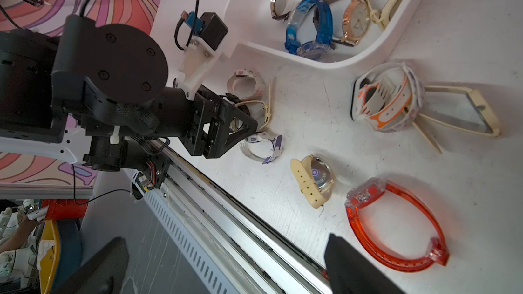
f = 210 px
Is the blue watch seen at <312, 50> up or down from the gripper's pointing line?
Up
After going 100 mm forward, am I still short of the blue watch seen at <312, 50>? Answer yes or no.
Yes
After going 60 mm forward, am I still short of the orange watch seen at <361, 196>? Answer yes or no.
Yes
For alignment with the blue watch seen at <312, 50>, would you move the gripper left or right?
Right
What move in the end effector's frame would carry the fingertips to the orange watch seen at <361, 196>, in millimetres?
122 mm to the right, 59 mm down, 93 mm forward
